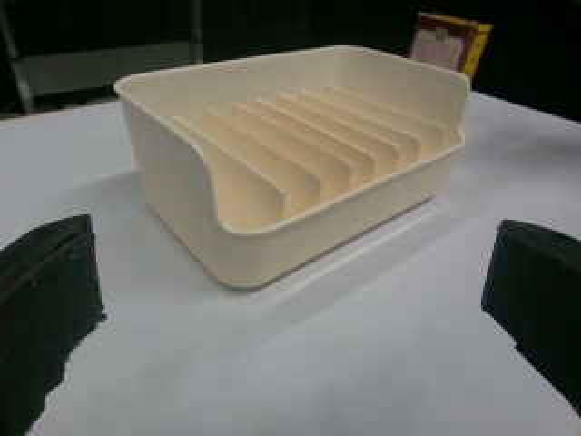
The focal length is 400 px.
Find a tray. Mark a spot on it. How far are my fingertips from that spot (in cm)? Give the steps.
Where the fingertips would meet: at (287, 244), depth ≈ 11.4 cm
Tray: at (169, 164), depth ≈ 21.9 cm
Ahead = object depth - fingertip depth = 21.9 - 11.4 = 10.5 cm
Right of the fingertips ≈ -5.7 cm
Down from the fingertips ≈ -3.7 cm
Total distance = sqrt(ahead^2 + right^2 + down^2) = sqrt(10.5^2 + (-5.7)^2 + (-3.7)^2) = 12.5 cm
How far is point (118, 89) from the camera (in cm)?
24.1
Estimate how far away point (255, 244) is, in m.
0.203
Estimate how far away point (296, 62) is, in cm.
33.3
